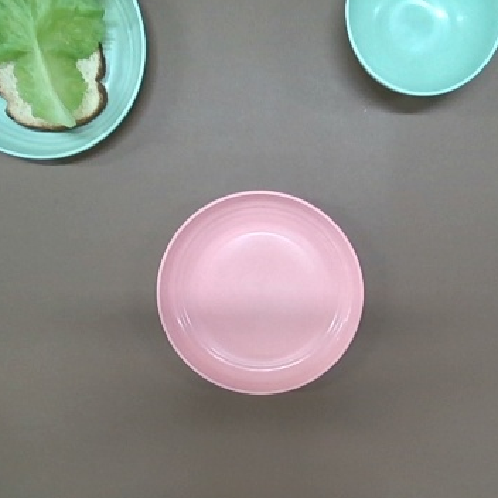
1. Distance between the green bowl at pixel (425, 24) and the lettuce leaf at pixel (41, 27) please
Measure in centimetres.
34.0 cm
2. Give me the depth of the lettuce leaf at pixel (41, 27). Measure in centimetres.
47.2 cm
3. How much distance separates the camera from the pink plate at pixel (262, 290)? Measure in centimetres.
54.6 cm
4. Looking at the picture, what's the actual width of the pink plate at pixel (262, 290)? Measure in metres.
0.200 m
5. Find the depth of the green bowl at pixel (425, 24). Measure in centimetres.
49.5 cm
